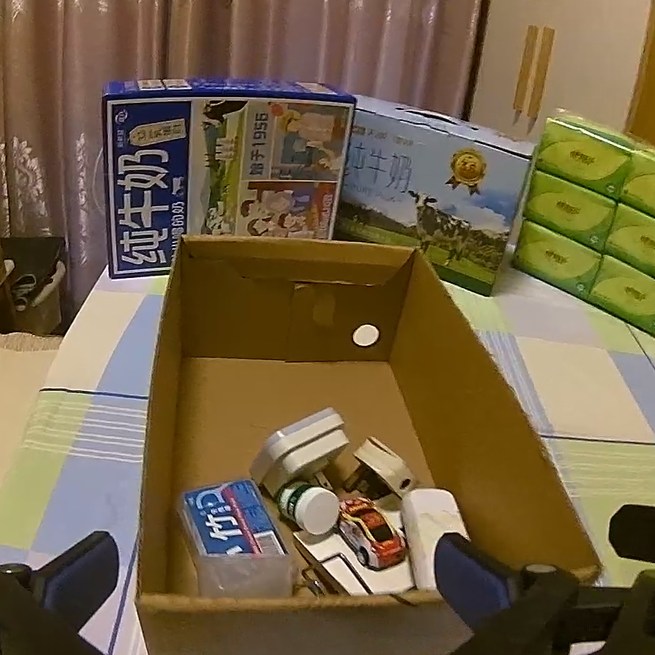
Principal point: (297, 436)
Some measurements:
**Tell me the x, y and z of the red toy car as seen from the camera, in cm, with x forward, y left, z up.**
(34.4, -5.7, -8.0)

